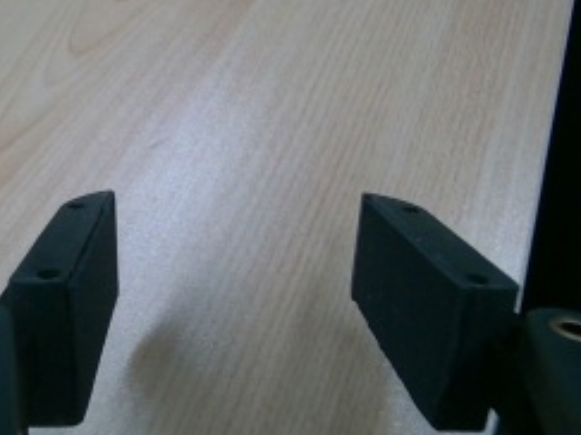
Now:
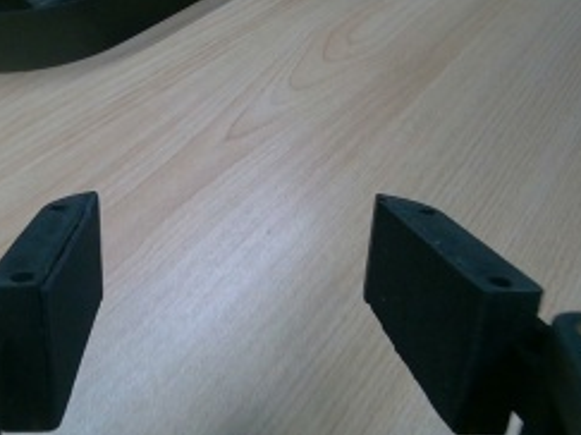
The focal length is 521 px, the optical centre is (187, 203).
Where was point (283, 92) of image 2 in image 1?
[61, 62]
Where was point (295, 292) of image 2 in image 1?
hidden
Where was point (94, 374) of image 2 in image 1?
out of view
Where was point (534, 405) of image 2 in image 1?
on the gripper
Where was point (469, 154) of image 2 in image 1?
[308, 103]
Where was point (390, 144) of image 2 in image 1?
[205, 113]
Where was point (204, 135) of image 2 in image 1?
out of view
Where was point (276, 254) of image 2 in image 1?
hidden
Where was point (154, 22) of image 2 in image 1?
out of view
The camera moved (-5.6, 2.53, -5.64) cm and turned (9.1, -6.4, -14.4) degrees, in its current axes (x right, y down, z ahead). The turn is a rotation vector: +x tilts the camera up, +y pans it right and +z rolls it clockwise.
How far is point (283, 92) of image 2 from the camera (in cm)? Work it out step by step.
In image 1: (61, 62)
Lens distortion: small
With the camera's turn undone = (61, 62) rotated by (-9.1, 6.4, 14.4) degrees = (151, 130)
Shift in x = 151 - 283 = -132 px
Pixels from centre = 151 - 187 = -36 px
Depth = (focal length × move right - pixels from centre × move ahead) / shift = (521 × (-5.6) - (-36) × (-5.64)) / (-132) = (-2917.6 - 203.04) / (-132) = -3120.64 / (-132) = 23.6 cm
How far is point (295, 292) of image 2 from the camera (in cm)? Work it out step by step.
In image 1: hidden, so can't triangulate
Depth by eye ≈ 16.1 cm
